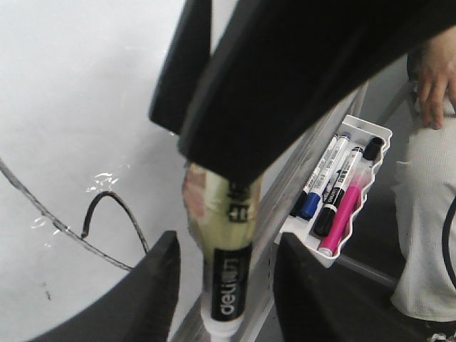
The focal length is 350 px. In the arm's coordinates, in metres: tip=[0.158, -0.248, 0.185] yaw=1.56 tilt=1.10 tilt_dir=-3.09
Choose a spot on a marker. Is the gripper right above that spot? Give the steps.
Marker: pixel (228, 271)
Where the gripper would land: (227, 256)
Offset right in the picture ≈ 0.001 m
Offset up in the picture ≈ -0.012 m
Picture right, in the arm's axes = (cos(yaw), sin(yaw)) = (cos(1.56), sin(1.56)) = (0.011, 1.000)
Picture up, in the arm's axes = (-sin(yaw), cos(yaw)) = (-1.000, 0.011)
Move = offset right · picture right + offset up · picture up = 0.001 · (0.011, 1.000) + (-0.012) · (-1.000, 0.011) = (0.012, 0.001) m
Target = tip + move = (0.158, -0.248) + (0.012, 0.001) = (0.170, -0.247) m
Distance to move = √(0.012² + 0.001²) = 0.012 m
Lined up (within 0.02 m)? 0.012 < 0.02, so yes
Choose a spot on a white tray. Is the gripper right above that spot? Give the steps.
White tray: pixel (328, 259)
Where the gripper would land: (227, 256)
Offset right in the picture ≈ 0.084 m
Offset up in the picture ≈ 0.109 m
Picture right, in the arm's axes = (cos(yaw), sin(yaw)) = (cos(1.56), sin(1.56)) = (0.011, 1.000)
Picture up, in the arm's axes = (-sin(yaw), cos(yaw)) = (-1.000, 0.011)
Move = offset right · picture right + offset up · picture up = 0.084 · (0.011, 1.000) + 0.109 · (-1.000, 0.011) = (-0.108, 0.085) m
Target = tip + move = (0.158, -0.248) + (-0.108, 0.085) = (0.050, -0.163) m
Distance to move = √((-0.108)² + 0.085²) = 0.137 m
Lined up (within 0.02 m)? 0.137 ≥ 0.02, so no
